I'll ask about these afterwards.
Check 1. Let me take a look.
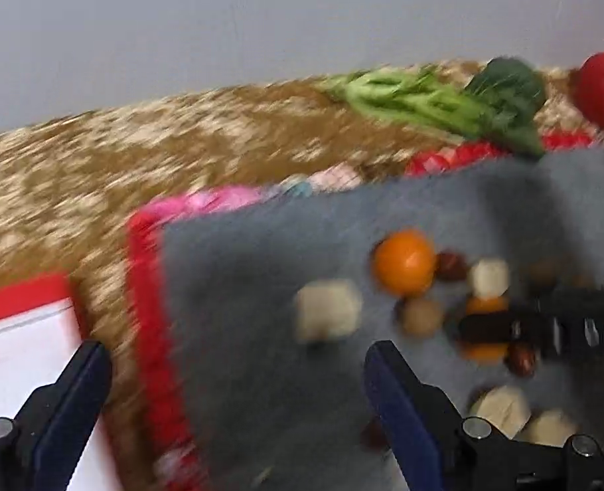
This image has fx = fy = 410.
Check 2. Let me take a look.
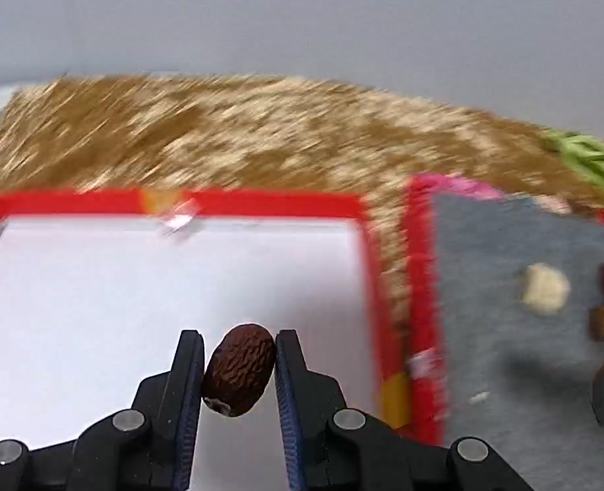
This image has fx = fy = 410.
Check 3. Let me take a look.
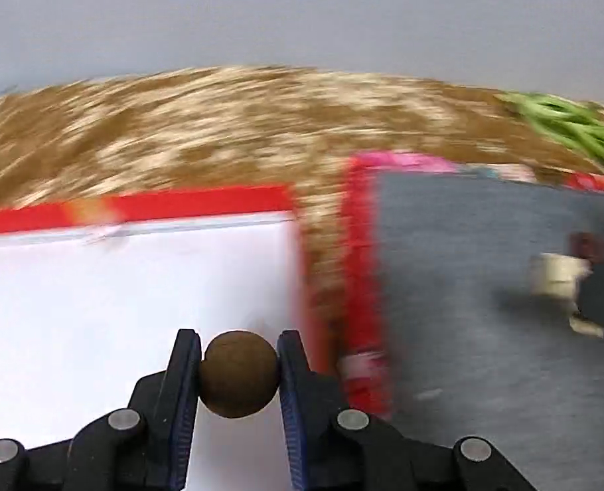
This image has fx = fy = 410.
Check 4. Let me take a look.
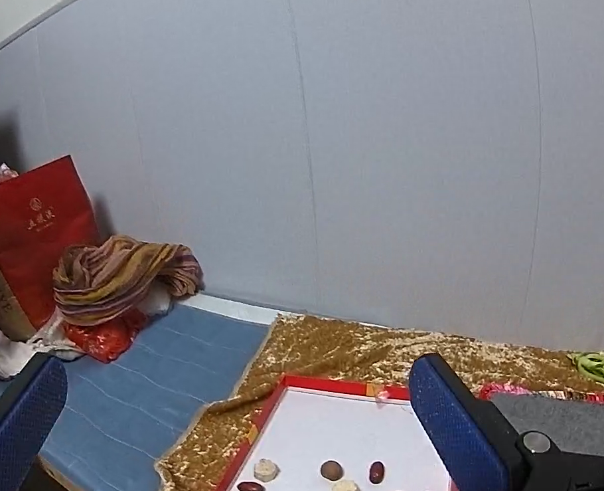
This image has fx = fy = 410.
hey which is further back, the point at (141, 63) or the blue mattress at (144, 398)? Between the point at (141, 63) and the blue mattress at (144, 398), the object deeper in the scene is the point at (141, 63).
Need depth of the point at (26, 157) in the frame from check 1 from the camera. The distance from the camera to the point at (26, 157) in the frame from check 1 is 24.5cm.
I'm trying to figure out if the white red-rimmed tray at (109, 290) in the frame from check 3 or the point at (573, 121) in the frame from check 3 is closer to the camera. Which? Weighing the white red-rimmed tray at (109, 290) in the frame from check 3 against the point at (573, 121) in the frame from check 3 for camera distance, the nearer is the white red-rimmed tray at (109, 290) in the frame from check 3.
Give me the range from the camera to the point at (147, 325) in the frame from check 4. Along the camera's viewing axis, the point at (147, 325) in the frame from check 4 is 81.4cm out.
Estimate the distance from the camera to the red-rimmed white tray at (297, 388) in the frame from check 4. The camera sees the red-rimmed white tray at (297, 388) in the frame from check 4 at a depth of 61.6cm.
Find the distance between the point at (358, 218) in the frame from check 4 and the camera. Looking through the camera, the point at (358, 218) in the frame from check 4 is about 71.6cm away.
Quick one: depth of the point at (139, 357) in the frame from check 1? From the lens, the point at (139, 357) in the frame from check 1 is about 18.5cm away.
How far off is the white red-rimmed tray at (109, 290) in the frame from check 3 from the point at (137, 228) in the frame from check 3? Measured in 3D, the distance from the point at (137, 228) in the frame from check 3 to the white red-rimmed tray at (109, 290) in the frame from check 3 is 4.5cm.
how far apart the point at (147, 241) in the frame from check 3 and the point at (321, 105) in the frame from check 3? The distance from the point at (147, 241) in the frame from check 3 to the point at (321, 105) in the frame from check 3 is 17.7cm.
